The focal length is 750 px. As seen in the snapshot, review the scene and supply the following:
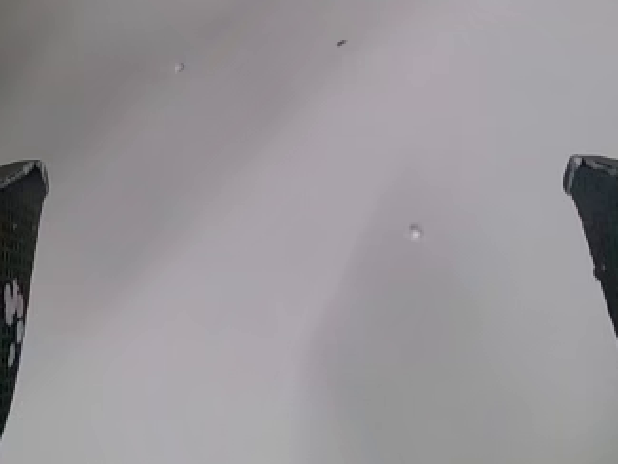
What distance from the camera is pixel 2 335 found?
8.0cm

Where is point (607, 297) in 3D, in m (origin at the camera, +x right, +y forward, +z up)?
(0.036, 0.101, -0.008)

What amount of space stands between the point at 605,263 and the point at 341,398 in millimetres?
97

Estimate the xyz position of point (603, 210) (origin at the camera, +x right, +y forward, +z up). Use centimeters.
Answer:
(3.6, 10.0, 0.3)

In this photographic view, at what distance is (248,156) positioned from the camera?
0.671ft

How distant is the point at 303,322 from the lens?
0.191 m

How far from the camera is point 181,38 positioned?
21.4 cm

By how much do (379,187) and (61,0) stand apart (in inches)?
4.27

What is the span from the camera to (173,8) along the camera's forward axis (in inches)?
8.54

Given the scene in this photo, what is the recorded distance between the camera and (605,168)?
0.100 meters

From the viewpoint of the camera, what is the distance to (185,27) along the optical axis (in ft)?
0.707

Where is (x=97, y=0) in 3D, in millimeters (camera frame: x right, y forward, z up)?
(-63, 214, 69)

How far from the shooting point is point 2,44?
206mm

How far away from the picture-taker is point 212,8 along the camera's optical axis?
0.219m
